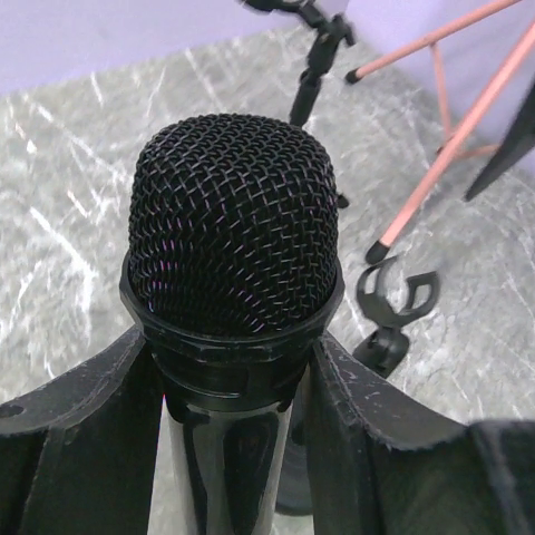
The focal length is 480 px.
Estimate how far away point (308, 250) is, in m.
0.096
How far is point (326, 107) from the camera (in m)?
0.698
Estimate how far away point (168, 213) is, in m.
0.089
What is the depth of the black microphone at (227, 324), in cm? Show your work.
Actual size: about 3.9 cm
Opposite edges: (138, 324), (326, 324)
Size in pixels = 326 - 138 = 188 px
Depth = focal length * actual size / size in pixels = 480 * 3.9 / 188 = 10.0 cm
